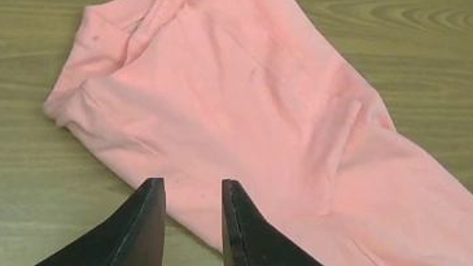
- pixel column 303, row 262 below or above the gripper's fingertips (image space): Below.
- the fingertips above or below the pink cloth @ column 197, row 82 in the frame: Below.
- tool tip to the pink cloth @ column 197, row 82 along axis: 21.4 cm.
